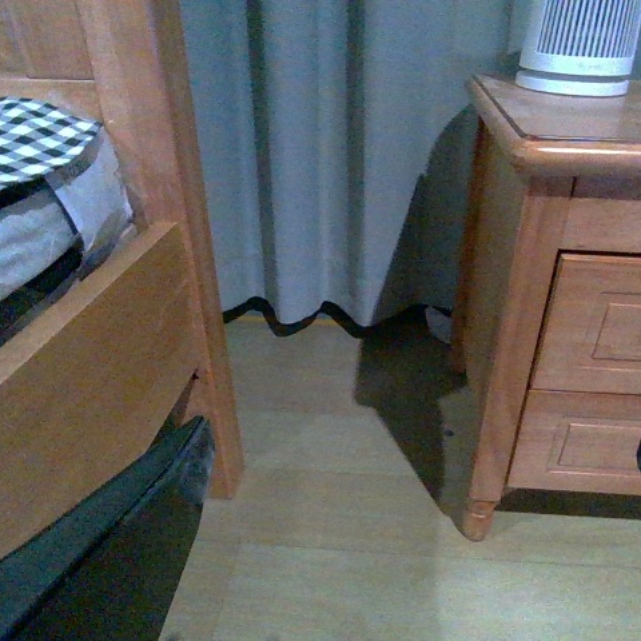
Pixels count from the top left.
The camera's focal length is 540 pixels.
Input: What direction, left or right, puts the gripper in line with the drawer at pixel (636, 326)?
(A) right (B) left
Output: (A)
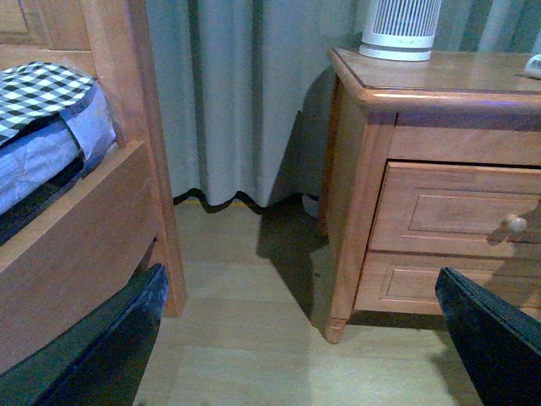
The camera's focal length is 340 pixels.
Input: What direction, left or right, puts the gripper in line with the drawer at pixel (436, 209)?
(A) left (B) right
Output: (B)
